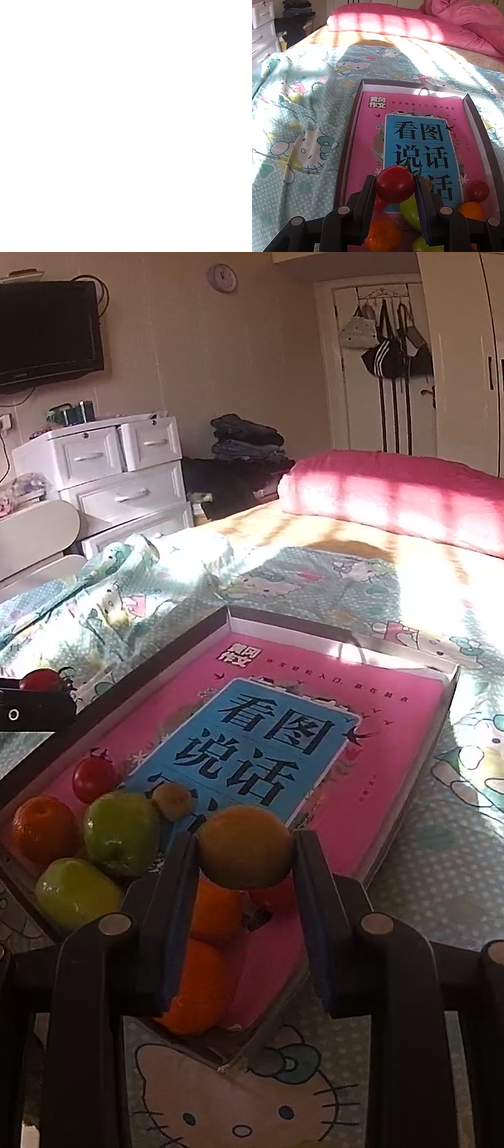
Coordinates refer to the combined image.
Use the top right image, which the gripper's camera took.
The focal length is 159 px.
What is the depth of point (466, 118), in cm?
29.2
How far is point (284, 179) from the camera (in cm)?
17.0
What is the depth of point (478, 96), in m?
0.37
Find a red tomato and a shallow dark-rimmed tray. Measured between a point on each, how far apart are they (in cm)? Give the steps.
Red tomato: at (395, 187), depth ≈ 10.1 cm
Shallow dark-rimmed tray: at (478, 127), depth ≈ 26.1 cm
Difference in the image plane ≈ 15.8 cm
Depth difference = 26.1 - 10.1 = 16.0 cm
Straight-line distance = sqrt(difference in the image plane^2 + depth difference^2) = sqrt(15.8^2 + 16.0^2) = 22.5 cm
